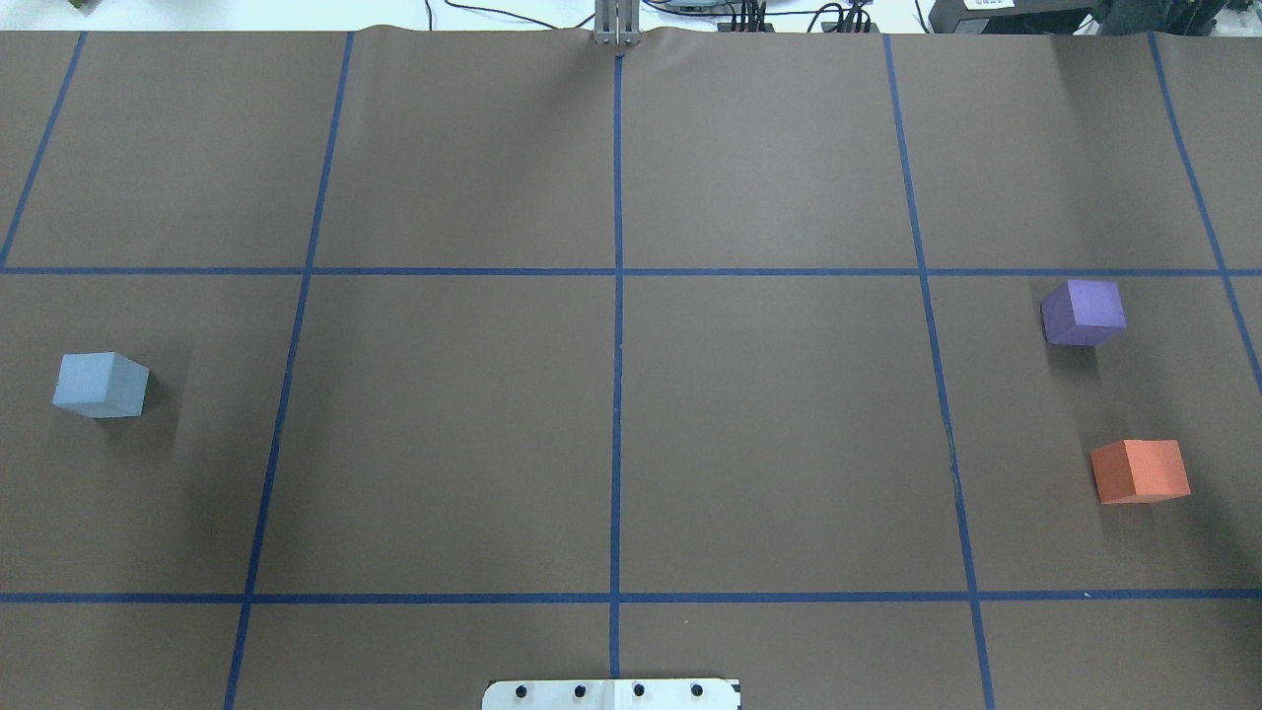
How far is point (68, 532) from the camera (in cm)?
76.8
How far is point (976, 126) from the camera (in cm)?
98.5
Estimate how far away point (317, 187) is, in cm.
93.8
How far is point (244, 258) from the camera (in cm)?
89.8
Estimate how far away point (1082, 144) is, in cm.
98.1
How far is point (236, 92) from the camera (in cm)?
99.4
